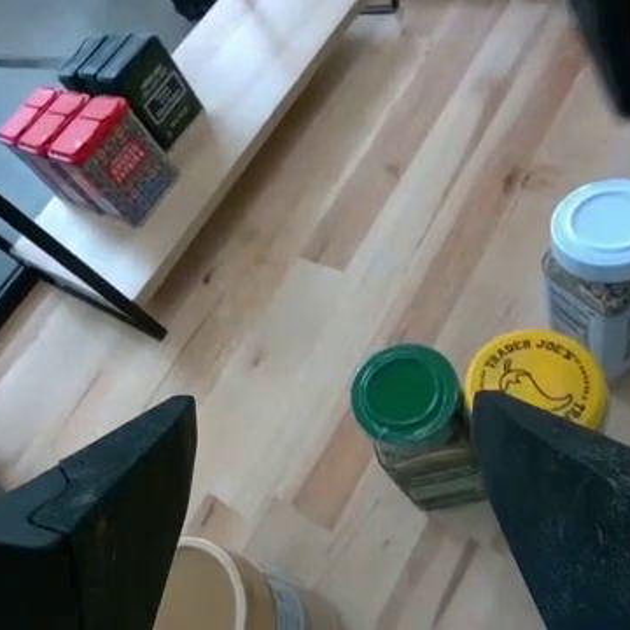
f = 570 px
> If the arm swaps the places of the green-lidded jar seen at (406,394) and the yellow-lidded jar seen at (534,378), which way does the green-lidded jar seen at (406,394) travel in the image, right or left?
Right.
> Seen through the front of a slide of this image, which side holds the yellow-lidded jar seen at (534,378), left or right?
Right.
